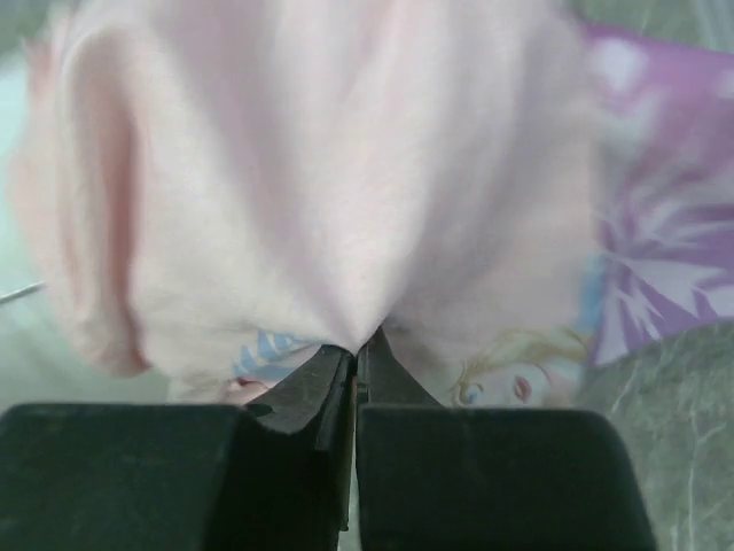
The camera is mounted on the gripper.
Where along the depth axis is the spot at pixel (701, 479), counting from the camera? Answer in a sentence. The spot at pixel (701, 479) has a depth from the camera of 37.3 centimeters.
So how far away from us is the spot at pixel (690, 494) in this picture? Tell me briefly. The spot at pixel (690, 494) sits 37.1 centimeters from the camera.
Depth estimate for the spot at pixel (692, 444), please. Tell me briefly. The spot at pixel (692, 444) sits 37.9 centimeters from the camera.
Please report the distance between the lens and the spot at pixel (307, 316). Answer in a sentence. The camera is separated from the spot at pixel (307, 316) by 13.3 centimeters.
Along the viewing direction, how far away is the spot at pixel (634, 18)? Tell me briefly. The depth at the spot at pixel (634, 18) is 47.6 centimeters.
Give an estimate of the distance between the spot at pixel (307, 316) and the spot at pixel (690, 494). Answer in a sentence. From the spot at pixel (307, 316) to the spot at pixel (690, 494) it is 40.6 centimeters.
